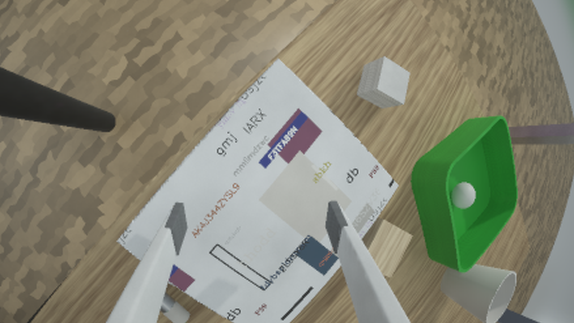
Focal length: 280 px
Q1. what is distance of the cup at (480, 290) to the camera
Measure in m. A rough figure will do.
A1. 0.32 metres

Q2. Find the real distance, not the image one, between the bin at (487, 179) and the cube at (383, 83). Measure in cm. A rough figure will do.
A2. 32 centimetres

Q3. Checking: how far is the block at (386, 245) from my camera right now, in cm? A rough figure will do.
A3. 28 centimetres

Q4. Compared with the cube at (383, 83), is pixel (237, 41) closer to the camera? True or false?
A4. false

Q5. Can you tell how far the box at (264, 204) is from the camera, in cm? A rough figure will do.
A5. 19 centimetres

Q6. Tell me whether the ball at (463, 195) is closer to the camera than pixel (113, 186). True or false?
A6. true

